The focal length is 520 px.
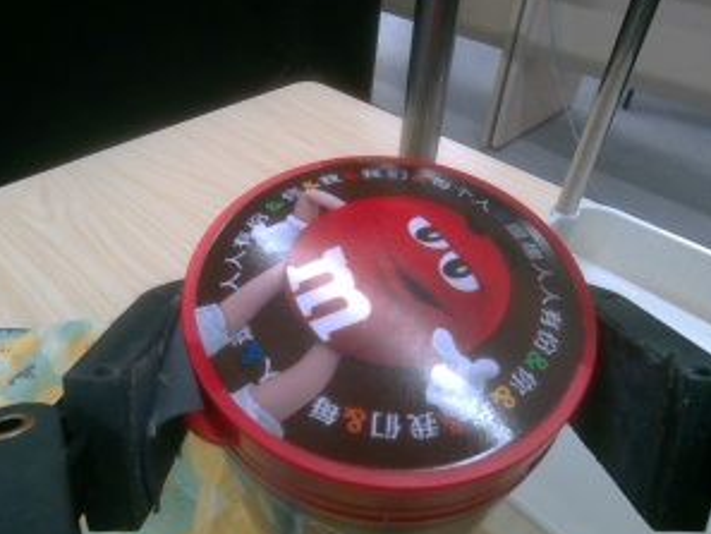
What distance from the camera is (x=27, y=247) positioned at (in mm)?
381

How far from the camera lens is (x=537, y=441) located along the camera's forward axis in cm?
6.9

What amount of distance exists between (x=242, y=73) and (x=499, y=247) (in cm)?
120.4

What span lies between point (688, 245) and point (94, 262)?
1.280ft

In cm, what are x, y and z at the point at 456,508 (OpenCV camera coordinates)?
(1.3, 3.2, 7.0)

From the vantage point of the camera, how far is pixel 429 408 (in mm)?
70

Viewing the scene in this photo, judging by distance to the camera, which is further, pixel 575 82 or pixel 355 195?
pixel 575 82

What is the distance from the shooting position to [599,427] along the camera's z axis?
0.086 metres

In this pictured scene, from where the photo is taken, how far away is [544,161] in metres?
1.743

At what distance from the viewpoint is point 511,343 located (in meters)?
0.078

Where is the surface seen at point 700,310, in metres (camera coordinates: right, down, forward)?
(0.204, 0.026, 0.319)

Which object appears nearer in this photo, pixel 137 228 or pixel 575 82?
pixel 137 228

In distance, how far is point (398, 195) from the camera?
0.318 ft

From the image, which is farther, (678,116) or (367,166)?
(678,116)

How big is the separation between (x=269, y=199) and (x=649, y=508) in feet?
0.250

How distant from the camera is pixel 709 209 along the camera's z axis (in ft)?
5.349

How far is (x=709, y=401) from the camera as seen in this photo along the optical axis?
69 millimetres

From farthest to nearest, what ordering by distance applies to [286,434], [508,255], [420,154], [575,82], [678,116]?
[678,116] > [575,82] > [420,154] > [508,255] > [286,434]

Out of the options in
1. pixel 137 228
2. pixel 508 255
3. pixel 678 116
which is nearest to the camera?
pixel 508 255

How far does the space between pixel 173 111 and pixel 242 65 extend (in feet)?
0.701

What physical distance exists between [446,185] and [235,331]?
4.9cm

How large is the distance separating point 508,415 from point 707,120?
2.484 meters

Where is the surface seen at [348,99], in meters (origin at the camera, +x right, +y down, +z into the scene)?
(-0.009, -0.194, 0.605)
